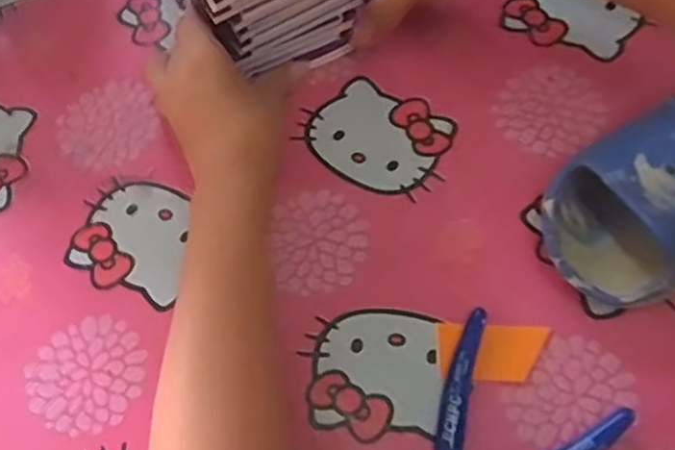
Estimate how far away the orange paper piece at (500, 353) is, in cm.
37.2
